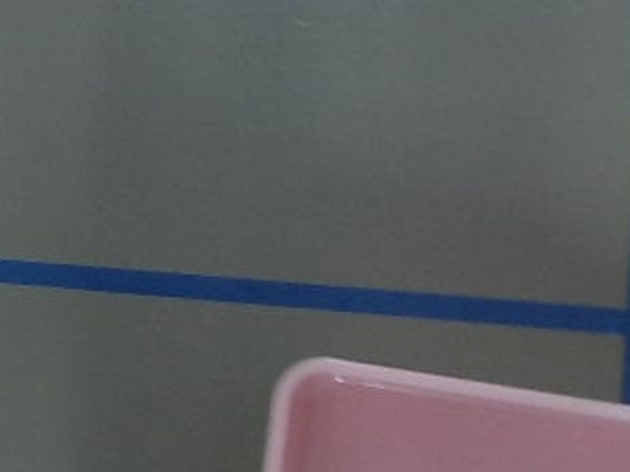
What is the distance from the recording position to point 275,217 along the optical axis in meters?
0.392

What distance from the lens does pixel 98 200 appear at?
394mm

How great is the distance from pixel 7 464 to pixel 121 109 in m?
0.156

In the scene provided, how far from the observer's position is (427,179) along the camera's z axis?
39.3 cm

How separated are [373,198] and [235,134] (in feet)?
0.202

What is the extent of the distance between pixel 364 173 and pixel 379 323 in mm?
60

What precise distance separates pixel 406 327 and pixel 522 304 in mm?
45

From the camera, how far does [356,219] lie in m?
0.392

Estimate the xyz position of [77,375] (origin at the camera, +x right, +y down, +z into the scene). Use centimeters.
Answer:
(-9.8, 5.8, 38.8)

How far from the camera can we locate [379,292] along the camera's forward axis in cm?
39.0

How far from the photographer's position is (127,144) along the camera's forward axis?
1.297 ft

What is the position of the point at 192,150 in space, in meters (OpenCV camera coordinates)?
(-0.050, -0.035, 0.395)

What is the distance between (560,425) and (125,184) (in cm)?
19.6

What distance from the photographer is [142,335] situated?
1.277 ft

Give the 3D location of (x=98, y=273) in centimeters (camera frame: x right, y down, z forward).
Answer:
(-8.9, 1.5, 39.1)

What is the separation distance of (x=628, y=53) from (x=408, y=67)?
0.084 metres

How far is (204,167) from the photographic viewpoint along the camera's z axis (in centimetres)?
39.4

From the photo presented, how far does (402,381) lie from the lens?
0.937 feet
